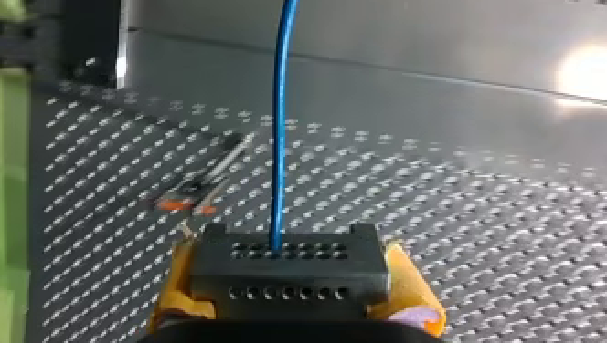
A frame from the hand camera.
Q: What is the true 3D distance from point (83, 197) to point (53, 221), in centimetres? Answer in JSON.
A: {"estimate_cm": 4.0}
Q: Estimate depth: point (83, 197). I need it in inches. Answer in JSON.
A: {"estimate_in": 19.6}
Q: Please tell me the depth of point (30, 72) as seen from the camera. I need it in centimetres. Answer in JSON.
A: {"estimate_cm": 47.2}
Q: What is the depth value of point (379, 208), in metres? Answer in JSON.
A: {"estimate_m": 0.471}
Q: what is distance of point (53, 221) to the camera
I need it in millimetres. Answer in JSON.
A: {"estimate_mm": 508}
